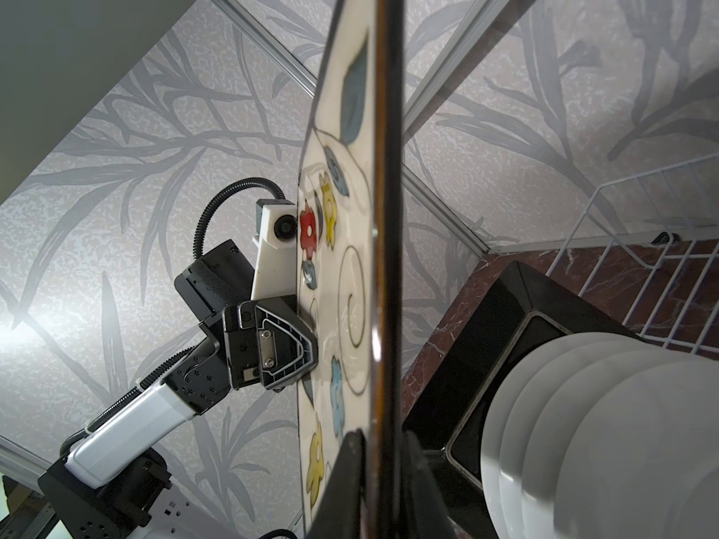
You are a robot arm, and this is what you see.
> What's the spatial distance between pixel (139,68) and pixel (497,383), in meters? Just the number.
0.946
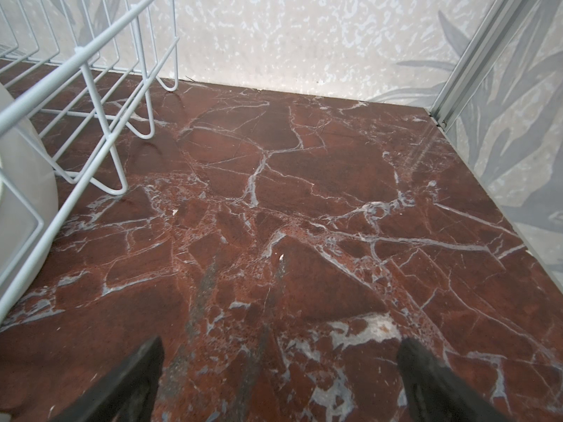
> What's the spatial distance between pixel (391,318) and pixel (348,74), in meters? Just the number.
0.372
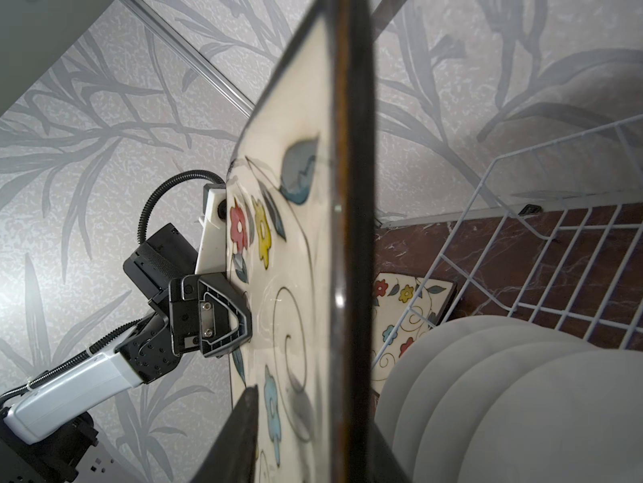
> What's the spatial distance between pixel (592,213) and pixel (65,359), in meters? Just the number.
1.076
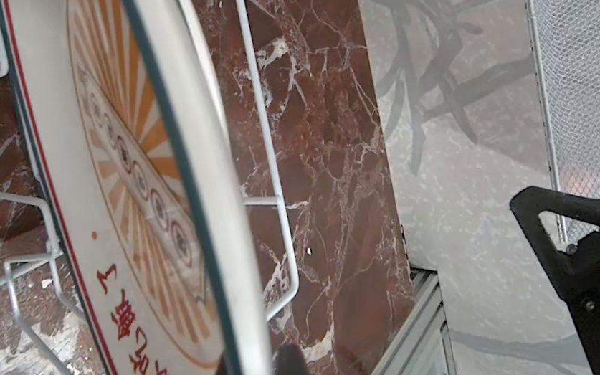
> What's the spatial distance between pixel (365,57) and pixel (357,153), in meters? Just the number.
0.118
